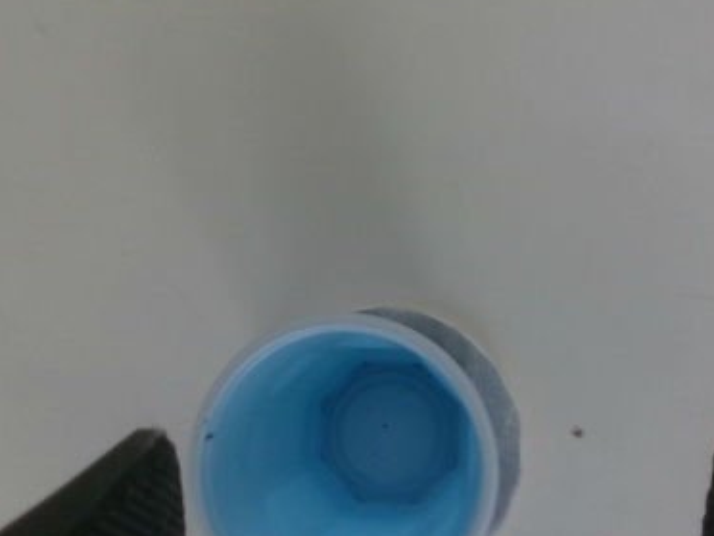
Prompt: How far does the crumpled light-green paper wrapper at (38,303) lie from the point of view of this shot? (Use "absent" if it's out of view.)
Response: absent

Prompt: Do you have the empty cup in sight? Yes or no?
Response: yes

